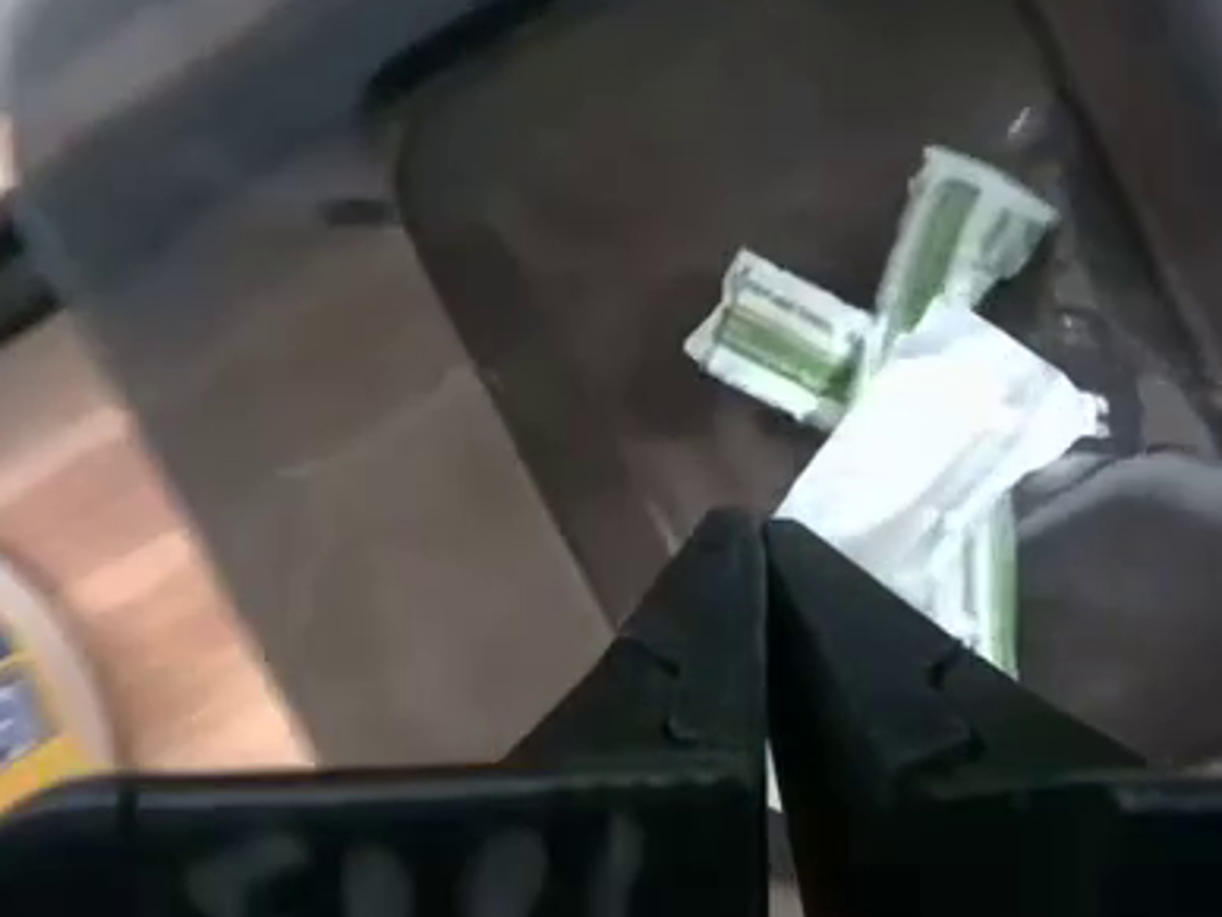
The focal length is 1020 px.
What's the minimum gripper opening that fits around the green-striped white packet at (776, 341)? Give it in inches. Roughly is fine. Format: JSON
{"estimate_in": 1}
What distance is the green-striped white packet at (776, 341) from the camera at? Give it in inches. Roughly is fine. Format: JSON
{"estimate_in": 7}
